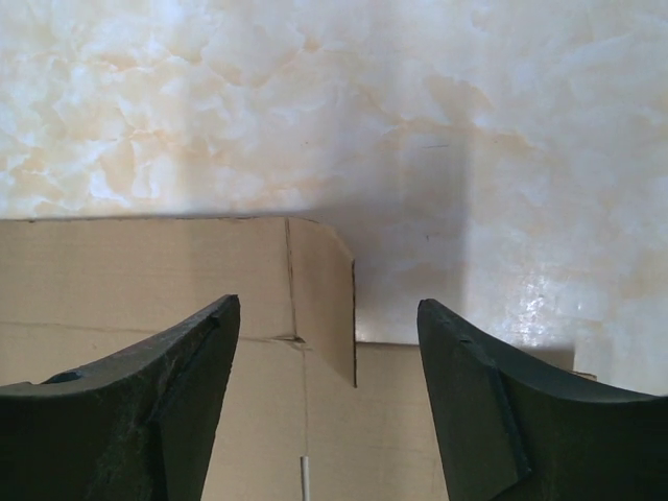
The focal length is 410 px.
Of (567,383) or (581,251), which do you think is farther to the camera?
(581,251)

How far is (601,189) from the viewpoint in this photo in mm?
159

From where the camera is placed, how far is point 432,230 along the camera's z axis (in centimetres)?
17.6

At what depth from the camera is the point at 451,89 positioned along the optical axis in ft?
0.545

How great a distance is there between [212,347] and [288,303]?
0.082 metres

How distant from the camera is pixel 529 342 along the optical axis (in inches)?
6.81

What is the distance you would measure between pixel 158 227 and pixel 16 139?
9.7 cm

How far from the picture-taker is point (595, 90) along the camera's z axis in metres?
0.155

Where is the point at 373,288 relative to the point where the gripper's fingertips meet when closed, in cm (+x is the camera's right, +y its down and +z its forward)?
(2.1, -0.4, 3.6)

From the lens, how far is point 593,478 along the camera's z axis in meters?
0.055

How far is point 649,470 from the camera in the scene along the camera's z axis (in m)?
0.046

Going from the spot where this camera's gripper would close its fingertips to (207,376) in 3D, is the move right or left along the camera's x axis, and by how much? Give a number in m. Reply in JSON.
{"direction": "left", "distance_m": 0.030}

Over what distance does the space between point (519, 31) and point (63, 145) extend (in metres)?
0.223

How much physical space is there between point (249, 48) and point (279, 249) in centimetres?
9.2

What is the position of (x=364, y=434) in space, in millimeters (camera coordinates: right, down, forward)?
(15, 87, 196)

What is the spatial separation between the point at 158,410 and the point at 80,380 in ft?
0.052

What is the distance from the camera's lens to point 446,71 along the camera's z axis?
6.52 inches

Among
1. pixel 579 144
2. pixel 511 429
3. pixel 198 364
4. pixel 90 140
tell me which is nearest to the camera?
pixel 511 429

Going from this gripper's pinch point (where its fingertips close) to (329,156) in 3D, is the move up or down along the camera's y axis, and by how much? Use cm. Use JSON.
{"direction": "up", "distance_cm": 6.3}

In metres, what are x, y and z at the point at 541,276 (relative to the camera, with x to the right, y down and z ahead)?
(0.086, 0.009, 0.168)

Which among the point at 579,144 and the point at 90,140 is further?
the point at 90,140

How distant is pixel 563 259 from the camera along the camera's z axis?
16.6 centimetres

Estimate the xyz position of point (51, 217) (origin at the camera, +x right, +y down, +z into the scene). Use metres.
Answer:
(-0.153, -0.020, 0.220)

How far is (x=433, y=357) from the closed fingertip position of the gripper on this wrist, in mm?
44

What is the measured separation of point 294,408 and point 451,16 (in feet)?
0.619

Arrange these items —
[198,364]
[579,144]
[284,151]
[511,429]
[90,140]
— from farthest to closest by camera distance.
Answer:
1. [90,140]
2. [284,151]
3. [579,144]
4. [198,364]
5. [511,429]

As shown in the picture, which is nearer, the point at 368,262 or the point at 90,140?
the point at 368,262
